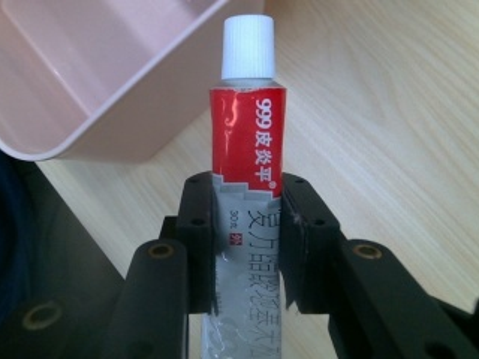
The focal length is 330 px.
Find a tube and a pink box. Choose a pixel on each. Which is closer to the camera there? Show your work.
Tube: pixel (243, 325), depth ≈ 9.3 cm
Pink box: pixel (81, 77), depth ≈ 28.0 cm
Depths: 9.3 < 28.0
Closer to the camera: tube
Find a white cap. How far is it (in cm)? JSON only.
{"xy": [249, 48], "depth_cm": 8.4}
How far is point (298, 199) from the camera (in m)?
0.088
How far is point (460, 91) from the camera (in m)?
0.236
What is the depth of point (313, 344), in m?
0.250
